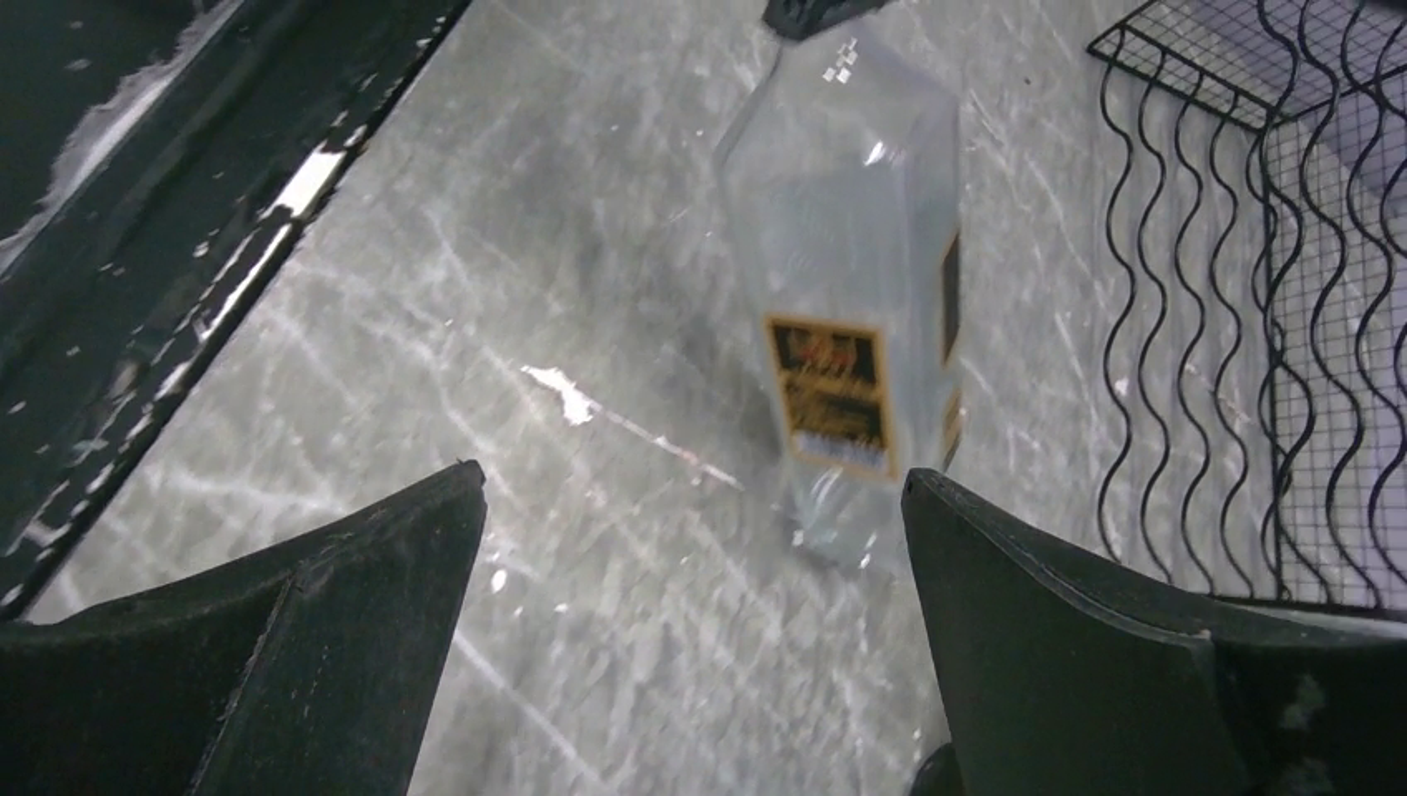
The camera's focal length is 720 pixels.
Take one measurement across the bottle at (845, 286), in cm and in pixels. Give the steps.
Physical size ≈ 7.9 cm
Edges: (744, 286), (958, 286)
Size in pixels = 958 − 744 = 214 px
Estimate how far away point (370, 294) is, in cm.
29.3
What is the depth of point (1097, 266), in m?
0.470
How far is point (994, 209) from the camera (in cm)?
44.0
